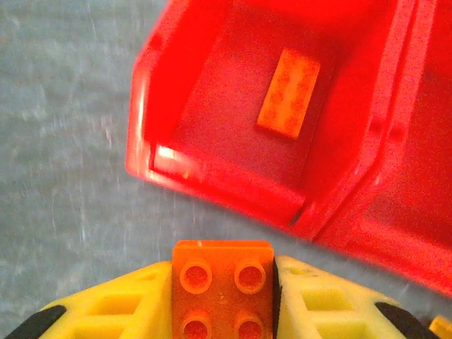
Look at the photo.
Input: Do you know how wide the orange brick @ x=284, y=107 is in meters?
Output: 0.031 m
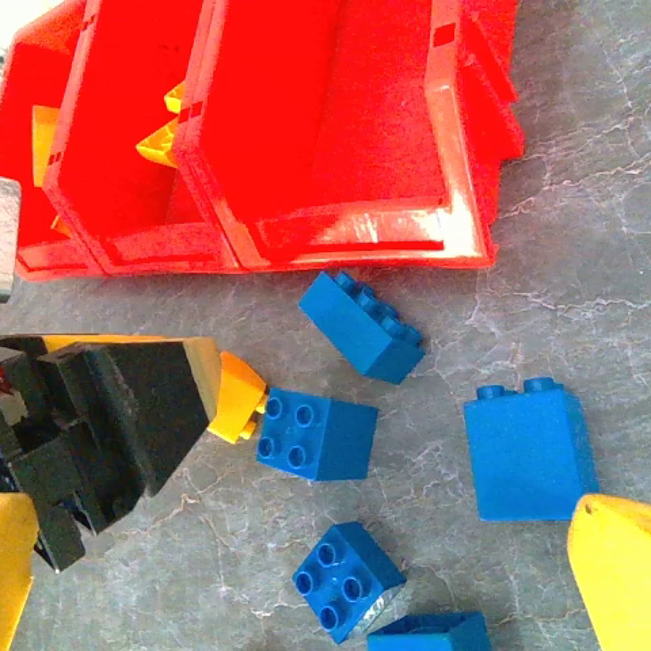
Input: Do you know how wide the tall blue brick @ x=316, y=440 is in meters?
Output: 0.031 m
